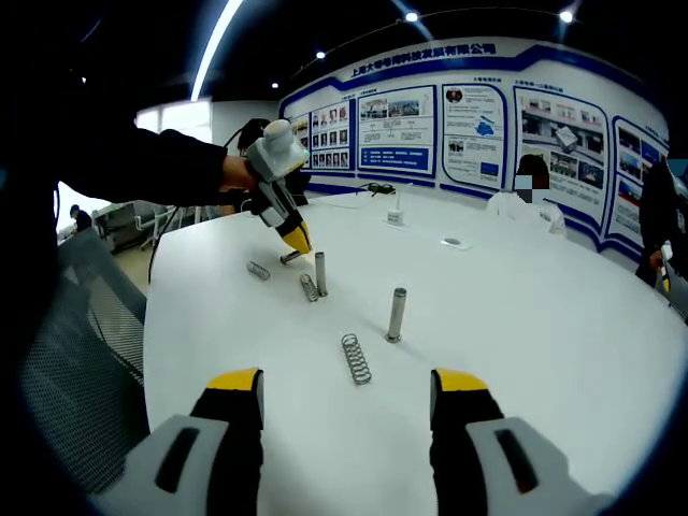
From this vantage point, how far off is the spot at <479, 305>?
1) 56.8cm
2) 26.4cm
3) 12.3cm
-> 2
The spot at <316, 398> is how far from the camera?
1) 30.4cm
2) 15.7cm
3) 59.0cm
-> 2
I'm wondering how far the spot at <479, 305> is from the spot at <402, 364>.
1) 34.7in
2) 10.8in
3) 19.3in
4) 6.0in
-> 4
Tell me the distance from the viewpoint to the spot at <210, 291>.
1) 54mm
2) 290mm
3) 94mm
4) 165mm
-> 2
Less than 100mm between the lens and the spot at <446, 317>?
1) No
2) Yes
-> 1
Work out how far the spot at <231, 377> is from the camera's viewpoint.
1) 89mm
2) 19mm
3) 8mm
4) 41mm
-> 1
